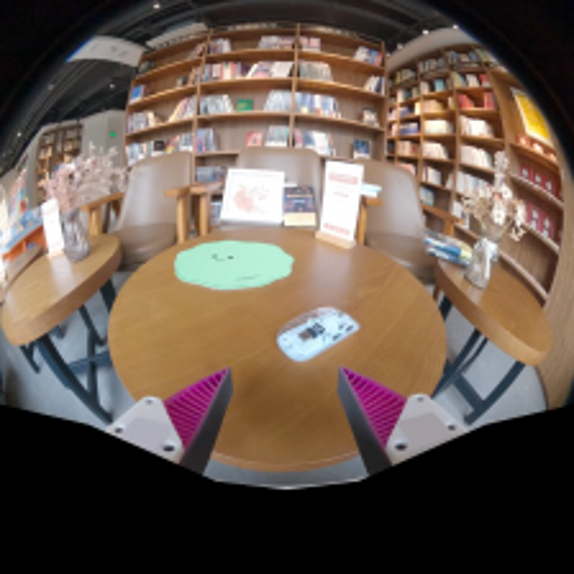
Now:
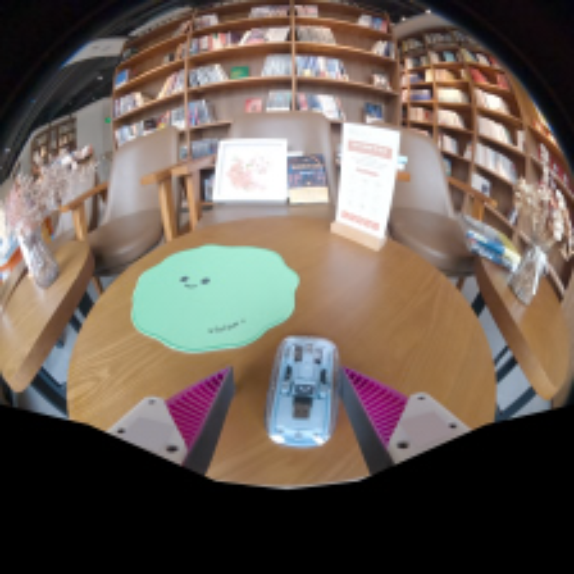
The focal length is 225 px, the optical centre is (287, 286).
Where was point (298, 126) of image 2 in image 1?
[294, 161]
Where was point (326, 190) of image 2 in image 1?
[314, 216]
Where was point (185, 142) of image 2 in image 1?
[193, 166]
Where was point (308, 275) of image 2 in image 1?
[299, 258]
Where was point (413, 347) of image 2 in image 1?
[370, 294]
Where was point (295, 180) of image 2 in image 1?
[290, 207]
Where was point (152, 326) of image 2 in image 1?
[193, 278]
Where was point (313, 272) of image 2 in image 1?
[303, 257]
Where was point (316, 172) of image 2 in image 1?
[307, 201]
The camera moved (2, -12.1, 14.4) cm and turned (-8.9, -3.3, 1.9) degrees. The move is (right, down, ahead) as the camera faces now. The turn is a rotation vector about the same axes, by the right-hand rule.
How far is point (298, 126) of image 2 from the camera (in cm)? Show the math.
Same point in image 1: (294, 161)
Lens distortion: too large to triangulate
Depth: about 81.1 cm
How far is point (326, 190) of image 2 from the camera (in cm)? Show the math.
Same point in image 1: (314, 216)
Lens distortion: too large to triangulate
Depth: about 82.2 cm
